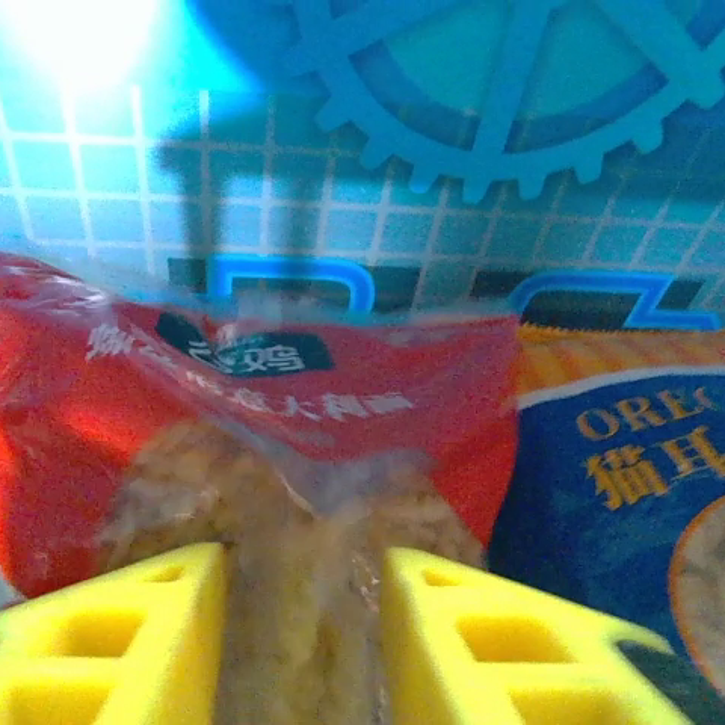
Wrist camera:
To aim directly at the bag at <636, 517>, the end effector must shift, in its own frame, down.
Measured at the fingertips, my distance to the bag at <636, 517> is 103 mm.
